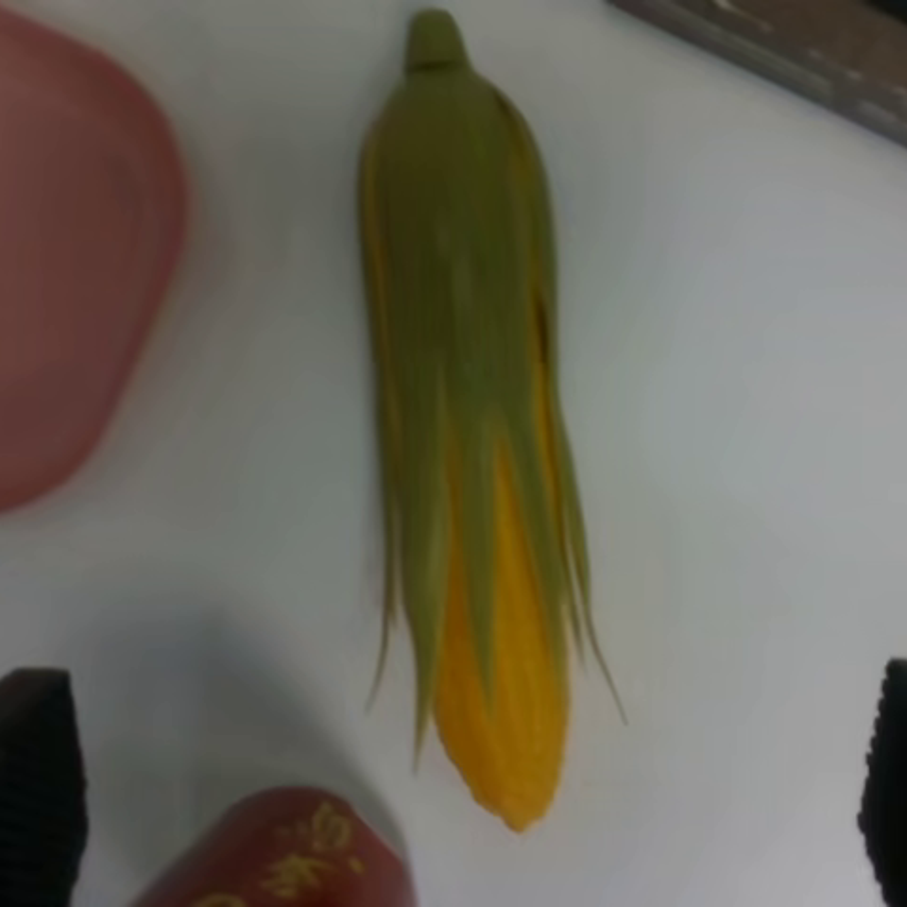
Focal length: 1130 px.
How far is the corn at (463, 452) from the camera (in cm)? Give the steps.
Physical size ~ 20.4 cm
Edges: (406, 45), (516, 829)
Apparent size = sqrt((516 - 406)**2 + (829 - 45)**2) = 792 px
Distance = focal length * physical size / apparent size = 1130 * 20.4 / 792 = 29.1 cm
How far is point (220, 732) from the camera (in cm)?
31.2
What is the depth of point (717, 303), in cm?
29.5
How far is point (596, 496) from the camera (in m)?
0.30
